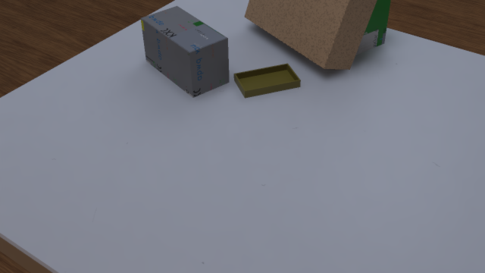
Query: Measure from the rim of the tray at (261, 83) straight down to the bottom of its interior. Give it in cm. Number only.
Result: 0.8
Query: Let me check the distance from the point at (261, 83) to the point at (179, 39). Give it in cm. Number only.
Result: 10.9
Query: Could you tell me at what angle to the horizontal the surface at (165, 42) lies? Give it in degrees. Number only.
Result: 90
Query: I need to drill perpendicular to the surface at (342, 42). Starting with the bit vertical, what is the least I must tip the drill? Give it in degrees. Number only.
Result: 90
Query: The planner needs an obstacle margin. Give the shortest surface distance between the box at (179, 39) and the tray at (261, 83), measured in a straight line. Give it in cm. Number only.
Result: 0.7
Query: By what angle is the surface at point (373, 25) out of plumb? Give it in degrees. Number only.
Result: 0
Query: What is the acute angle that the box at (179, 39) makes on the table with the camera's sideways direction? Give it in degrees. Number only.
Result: 52
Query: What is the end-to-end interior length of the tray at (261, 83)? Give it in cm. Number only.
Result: 6.5
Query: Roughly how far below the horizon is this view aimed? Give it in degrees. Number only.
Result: 38
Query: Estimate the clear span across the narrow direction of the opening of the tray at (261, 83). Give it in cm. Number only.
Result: 3.7
